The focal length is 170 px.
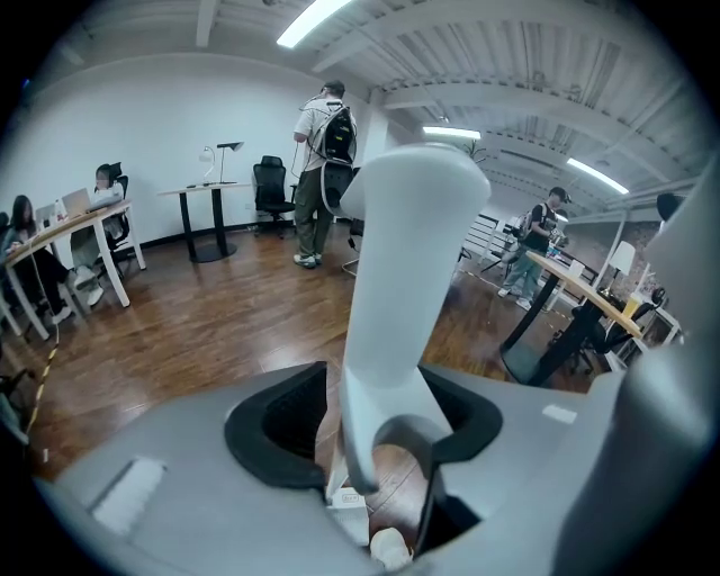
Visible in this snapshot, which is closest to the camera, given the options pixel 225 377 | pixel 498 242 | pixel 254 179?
pixel 225 377

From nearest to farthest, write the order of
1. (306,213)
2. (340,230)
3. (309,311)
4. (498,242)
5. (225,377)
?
(225,377)
(309,311)
(306,213)
(340,230)
(498,242)

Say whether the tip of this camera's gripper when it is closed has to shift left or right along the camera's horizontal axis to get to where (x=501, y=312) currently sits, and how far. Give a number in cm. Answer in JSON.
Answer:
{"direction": "right", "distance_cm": 152.3}

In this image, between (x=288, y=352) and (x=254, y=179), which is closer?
(x=288, y=352)

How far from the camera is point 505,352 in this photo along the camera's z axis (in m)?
1.01

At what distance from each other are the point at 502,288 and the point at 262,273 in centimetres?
292.1

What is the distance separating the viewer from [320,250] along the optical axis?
64.37 inches

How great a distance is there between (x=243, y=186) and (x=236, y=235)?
102.0 cm

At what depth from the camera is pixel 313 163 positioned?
1167 mm

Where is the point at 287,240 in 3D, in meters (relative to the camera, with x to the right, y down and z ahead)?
(-1.008, -0.587, 2.151)

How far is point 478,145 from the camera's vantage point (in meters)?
3.12

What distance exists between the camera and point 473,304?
5.188 ft

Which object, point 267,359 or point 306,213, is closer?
point 267,359

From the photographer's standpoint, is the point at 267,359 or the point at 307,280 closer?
the point at 267,359

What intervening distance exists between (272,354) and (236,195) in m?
2.39

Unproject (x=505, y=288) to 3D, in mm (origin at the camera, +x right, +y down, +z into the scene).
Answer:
(1982, 71, 1932)

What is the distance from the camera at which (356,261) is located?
1892 mm

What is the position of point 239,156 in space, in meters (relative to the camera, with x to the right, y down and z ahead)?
(-1.648, -1.701, 1.658)

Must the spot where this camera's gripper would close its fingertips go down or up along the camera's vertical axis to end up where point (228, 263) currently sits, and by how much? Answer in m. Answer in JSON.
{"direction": "up", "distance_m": 0.243}

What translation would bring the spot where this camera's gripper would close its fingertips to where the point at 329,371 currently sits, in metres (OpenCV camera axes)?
(-0.165, 0.369, 0.639)

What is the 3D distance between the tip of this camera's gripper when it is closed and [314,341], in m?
0.87

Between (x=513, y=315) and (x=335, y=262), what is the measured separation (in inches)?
83.03

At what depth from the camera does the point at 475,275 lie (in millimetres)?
2401

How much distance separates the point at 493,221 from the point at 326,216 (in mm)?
4194

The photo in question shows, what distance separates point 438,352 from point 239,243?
2.36 metres

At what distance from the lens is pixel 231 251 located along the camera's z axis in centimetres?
157.4

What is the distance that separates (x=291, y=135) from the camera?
1.96 meters
